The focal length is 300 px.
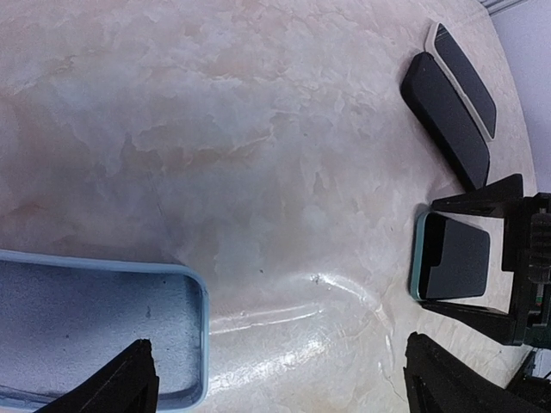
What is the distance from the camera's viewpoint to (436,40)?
0.851 feet

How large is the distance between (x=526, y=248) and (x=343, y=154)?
0.160 meters

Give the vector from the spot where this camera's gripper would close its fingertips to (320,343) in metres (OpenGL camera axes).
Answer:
(0.026, -0.034, -0.080)

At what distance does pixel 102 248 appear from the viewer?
0.408 ft

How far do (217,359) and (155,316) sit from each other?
4.1 centimetres

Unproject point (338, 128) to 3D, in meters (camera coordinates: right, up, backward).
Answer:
(0.041, 0.052, -0.194)

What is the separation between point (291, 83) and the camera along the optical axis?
180mm

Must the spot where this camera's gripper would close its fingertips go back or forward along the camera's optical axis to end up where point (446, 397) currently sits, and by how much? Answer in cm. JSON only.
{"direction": "back", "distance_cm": 2.9}

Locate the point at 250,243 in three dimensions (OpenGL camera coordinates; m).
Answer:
(-0.013, -0.019, -0.160)

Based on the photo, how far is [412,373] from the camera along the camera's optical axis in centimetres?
8.6

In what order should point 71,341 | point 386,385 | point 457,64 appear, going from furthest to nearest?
point 457,64
point 386,385
point 71,341

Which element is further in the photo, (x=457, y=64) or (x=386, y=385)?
(x=457, y=64)

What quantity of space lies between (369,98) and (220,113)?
4.66 inches

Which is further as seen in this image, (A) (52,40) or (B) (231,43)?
(B) (231,43)

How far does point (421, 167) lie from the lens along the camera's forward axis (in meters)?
0.235

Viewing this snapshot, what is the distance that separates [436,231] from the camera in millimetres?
221

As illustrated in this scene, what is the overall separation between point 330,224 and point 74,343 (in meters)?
0.157

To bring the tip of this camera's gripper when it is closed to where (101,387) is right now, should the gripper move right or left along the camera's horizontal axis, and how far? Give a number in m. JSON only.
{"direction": "left", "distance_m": 0.047}

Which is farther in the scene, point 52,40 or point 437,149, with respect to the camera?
point 437,149

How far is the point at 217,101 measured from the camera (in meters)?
0.157

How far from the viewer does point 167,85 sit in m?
0.144

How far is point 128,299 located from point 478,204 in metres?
0.238

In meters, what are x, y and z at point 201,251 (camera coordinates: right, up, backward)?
(-0.037, -0.022, -0.147)

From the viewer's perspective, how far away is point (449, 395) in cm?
6.3

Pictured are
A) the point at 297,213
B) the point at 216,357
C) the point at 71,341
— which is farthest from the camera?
the point at 297,213

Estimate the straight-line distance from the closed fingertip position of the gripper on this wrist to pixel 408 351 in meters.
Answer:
0.046

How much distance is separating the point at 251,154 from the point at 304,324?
0.103 m
